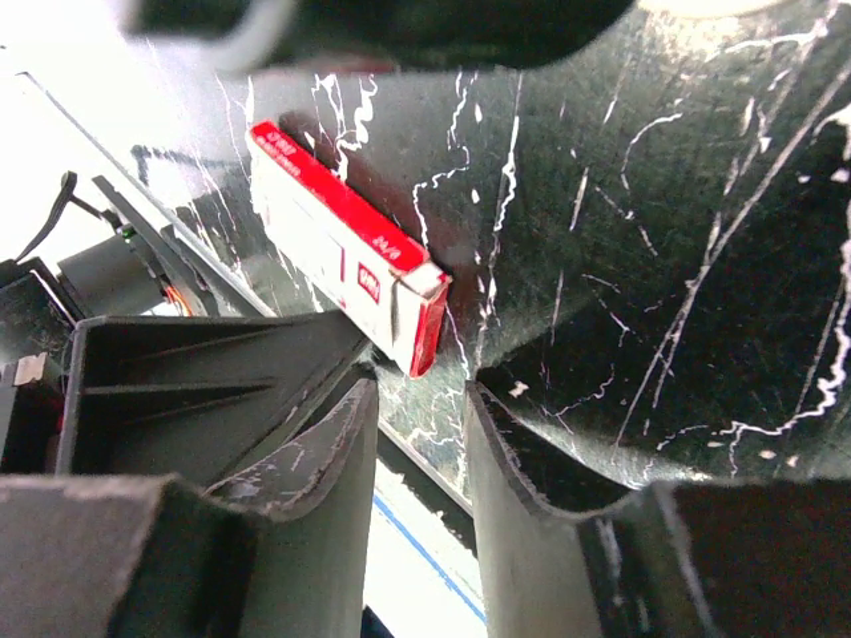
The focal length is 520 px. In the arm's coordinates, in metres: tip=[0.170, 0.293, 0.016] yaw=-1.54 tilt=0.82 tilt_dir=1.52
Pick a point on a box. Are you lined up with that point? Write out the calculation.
Box: at (355, 255)
Where the gripper would land, going straight down: (452, 371)
Offset right in the picture ≈ -0.026 m
Offset up in the picture ≈ 0.035 m
Picture right, in the arm's axes = (cos(yaw), sin(yaw)) = (cos(-1.54), sin(-1.54)) = (0.031, -1.000)
Picture up, in the arm's axes = (-sin(yaw), cos(yaw)) = (1.000, 0.031)
Move = offset right × picture right + offset up × picture up = -0.026 × (0.031, -1.000) + 0.035 × (1.000, 0.031) = (0.034, 0.027) m
Target = tip + move = (0.170, 0.293) + (0.034, 0.027) = (0.204, 0.320) m
Distance to move = √(0.034² + 0.027²) = 0.043 m
Lined up (within 0.02 m)? 0.043 ≥ 0.02, so no
